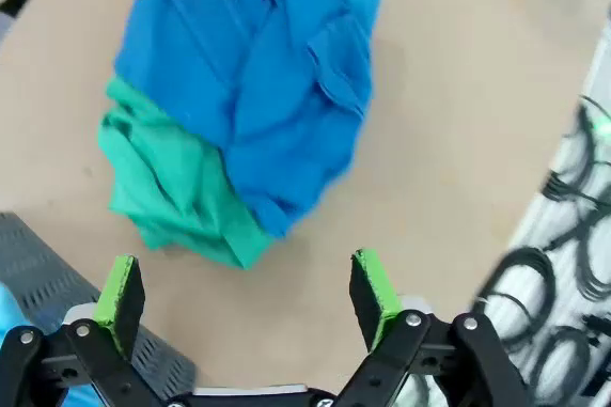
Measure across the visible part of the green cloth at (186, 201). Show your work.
True size ≈ 17.9 cm
Edge pixels: (104, 119), (250, 266)
Size in pixels = √((250 - 104)² + (266 - 119)²) = 207 px
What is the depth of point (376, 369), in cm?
8.0
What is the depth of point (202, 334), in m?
0.362
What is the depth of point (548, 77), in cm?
36.0
